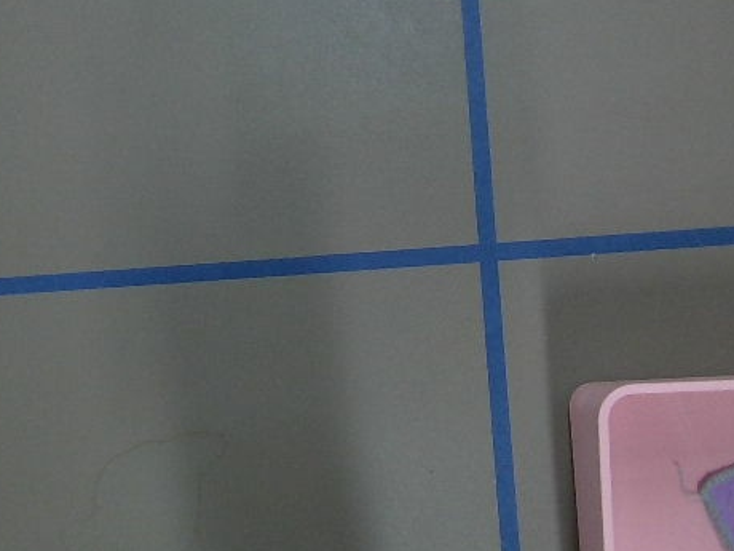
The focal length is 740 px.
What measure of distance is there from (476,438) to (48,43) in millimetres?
336

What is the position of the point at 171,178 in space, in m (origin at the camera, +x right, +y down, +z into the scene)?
(-0.113, -0.056, 0.423)

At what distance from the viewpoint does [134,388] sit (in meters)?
0.416

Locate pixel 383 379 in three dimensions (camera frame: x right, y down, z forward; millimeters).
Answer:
(9, 57, 408)

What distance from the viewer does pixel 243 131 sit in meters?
0.422

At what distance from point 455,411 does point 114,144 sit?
24.7 centimetres

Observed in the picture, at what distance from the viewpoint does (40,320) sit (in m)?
0.422

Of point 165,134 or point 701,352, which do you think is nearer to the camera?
point 701,352

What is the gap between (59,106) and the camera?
1.410 ft

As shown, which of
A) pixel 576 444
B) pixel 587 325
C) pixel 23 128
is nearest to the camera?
pixel 576 444

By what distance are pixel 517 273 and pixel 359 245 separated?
89 mm

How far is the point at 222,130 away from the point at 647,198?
0.241 meters

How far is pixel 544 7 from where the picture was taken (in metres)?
0.415

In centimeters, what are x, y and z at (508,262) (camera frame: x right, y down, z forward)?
(7.8, -0.7, 40.8)

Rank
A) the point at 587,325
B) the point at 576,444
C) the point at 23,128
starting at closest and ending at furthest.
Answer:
1. the point at 576,444
2. the point at 587,325
3. the point at 23,128

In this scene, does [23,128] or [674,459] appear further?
[23,128]

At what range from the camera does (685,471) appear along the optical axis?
39.4 cm

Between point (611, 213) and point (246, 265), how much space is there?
0.205 meters

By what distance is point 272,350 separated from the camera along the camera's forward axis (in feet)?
1.354

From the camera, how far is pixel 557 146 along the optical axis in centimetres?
41.0

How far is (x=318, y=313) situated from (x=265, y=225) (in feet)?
0.191

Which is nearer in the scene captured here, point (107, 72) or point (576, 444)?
point (576, 444)

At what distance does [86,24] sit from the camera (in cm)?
43.1
